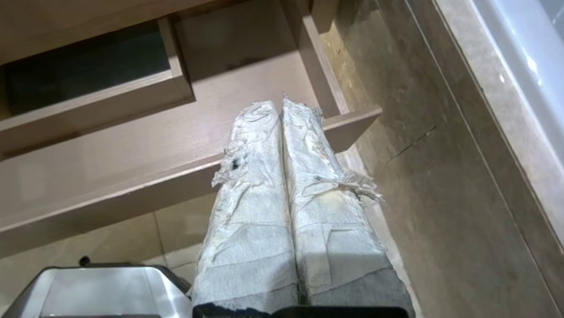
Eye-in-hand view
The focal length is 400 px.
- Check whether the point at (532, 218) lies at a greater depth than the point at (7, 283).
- No.
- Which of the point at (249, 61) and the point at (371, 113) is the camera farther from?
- The point at (249, 61).
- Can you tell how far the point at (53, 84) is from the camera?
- 857 millimeters.
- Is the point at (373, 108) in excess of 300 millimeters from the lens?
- Yes.
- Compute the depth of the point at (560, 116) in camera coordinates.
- 490 millimeters.
